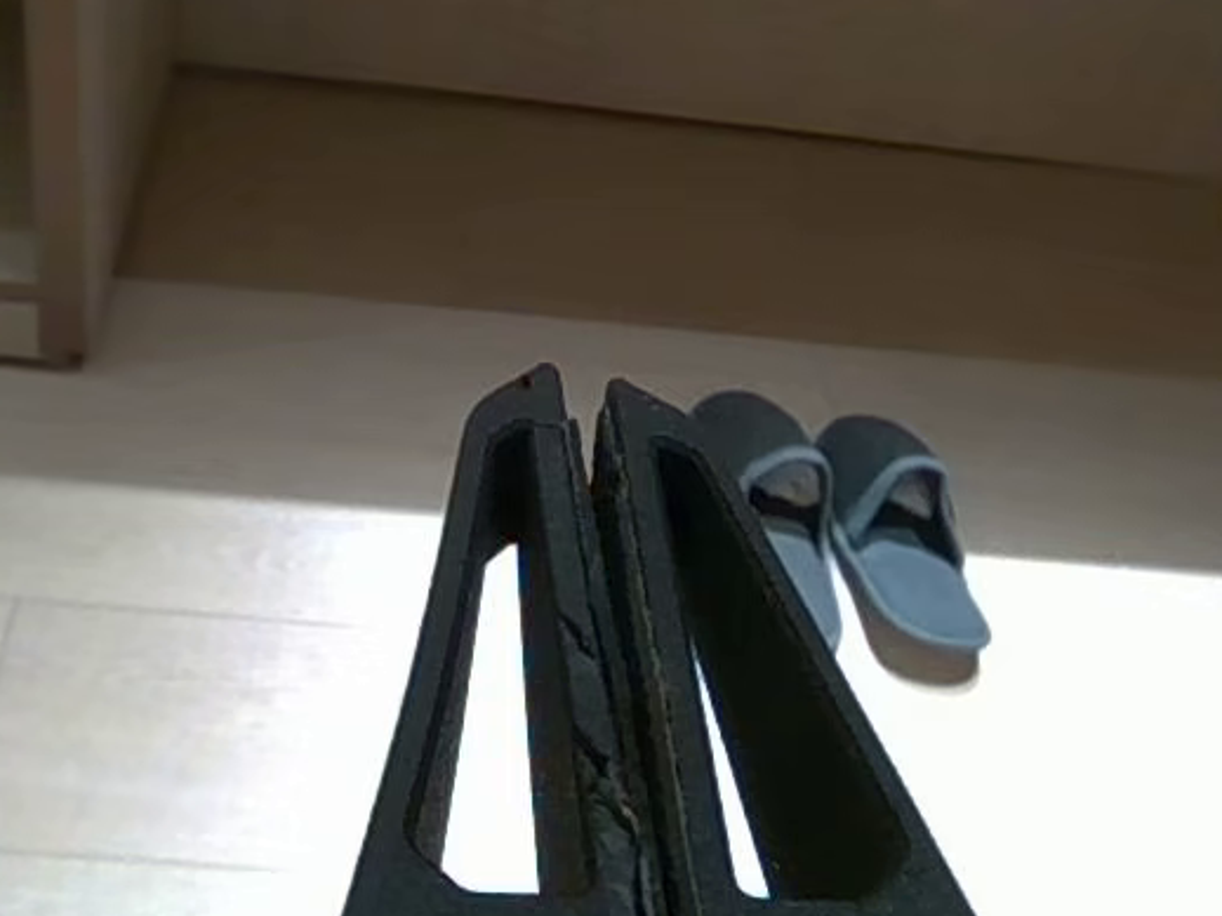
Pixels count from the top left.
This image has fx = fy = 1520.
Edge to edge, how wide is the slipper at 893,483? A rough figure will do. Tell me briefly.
In reality, the slipper at 893,483 is 9 cm wide.
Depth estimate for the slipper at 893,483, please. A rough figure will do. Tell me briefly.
From where the picture was taken, the slipper at 893,483 is about 111 cm away.
